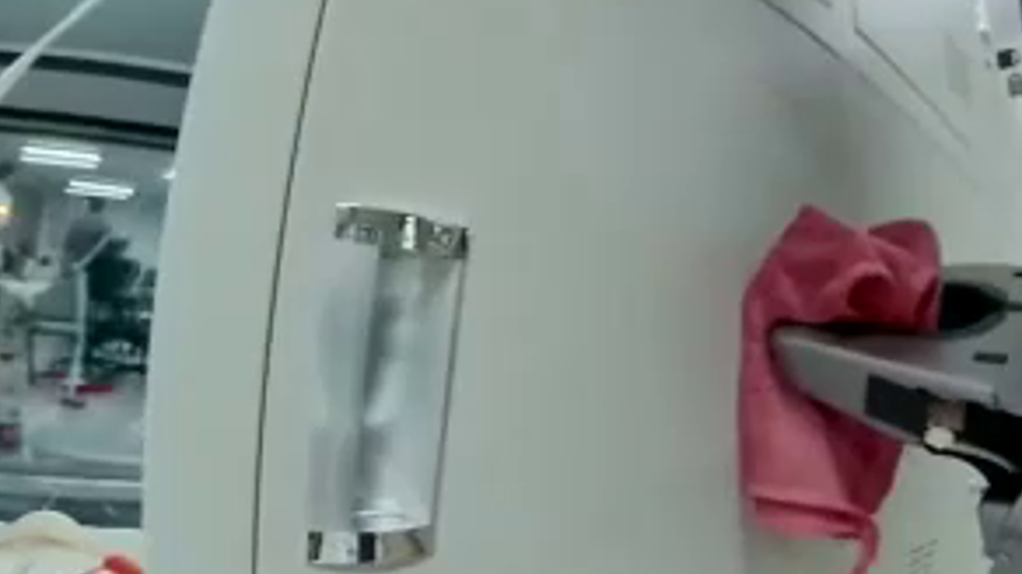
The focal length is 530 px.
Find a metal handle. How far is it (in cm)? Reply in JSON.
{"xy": [390, 383], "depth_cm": 15.4}
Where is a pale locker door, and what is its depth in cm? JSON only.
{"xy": [582, 113], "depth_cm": 17.6}
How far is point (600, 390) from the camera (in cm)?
18.8
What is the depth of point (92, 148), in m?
0.705
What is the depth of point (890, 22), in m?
0.284
